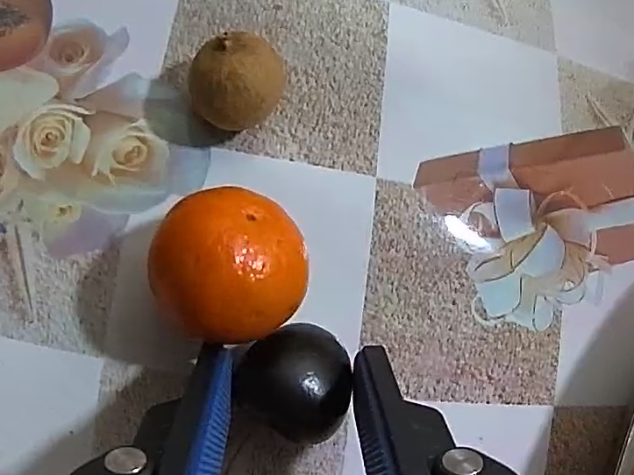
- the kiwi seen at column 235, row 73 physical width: 1.0 inches
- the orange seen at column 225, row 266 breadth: 1.4 inches
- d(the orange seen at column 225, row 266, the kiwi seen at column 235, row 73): 1.9 inches
